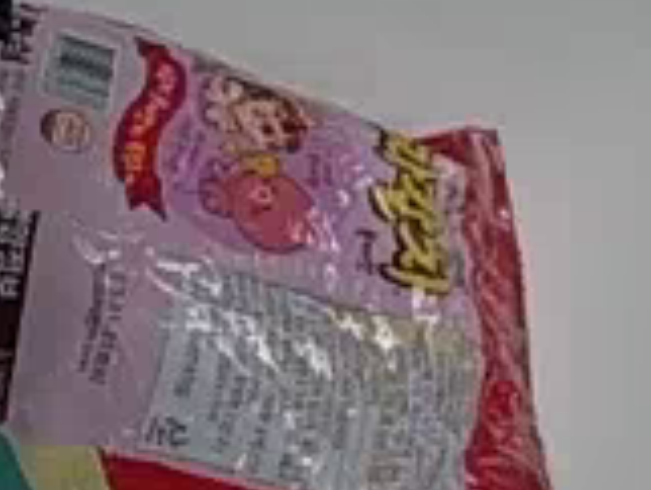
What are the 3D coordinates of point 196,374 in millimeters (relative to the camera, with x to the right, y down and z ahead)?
(-32, 32, 217)

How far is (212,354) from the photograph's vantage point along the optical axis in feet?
0.724

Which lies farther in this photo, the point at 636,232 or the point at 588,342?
the point at 636,232

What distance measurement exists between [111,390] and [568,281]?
8.71 inches

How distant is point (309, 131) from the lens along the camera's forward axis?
10.85 inches

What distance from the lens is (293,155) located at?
267 millimetres

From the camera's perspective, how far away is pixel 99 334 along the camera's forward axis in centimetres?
20.9

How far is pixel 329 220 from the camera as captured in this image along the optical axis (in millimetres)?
263

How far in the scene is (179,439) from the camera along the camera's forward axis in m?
0.212

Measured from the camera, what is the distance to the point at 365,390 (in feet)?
0.786

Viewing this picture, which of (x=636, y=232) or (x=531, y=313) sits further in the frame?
(x=636, y=232)

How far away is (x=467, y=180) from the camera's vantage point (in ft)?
1.022

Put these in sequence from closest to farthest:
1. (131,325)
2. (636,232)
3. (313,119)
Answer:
(131,325), (313,119), (636,232)

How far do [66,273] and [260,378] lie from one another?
0.180 ft

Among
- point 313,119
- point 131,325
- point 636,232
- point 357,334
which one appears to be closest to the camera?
point 131,325

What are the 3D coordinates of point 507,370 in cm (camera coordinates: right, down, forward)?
(5.7, 3.9, 27.4)

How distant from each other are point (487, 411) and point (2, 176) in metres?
0.151

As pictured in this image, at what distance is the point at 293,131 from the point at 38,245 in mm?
92

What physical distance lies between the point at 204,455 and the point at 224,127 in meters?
0.096

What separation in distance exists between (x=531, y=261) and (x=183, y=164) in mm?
177

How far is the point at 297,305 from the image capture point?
241mm

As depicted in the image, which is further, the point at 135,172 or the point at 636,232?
the point at 636,232

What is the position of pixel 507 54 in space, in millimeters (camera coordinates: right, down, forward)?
(92, -96, 447)
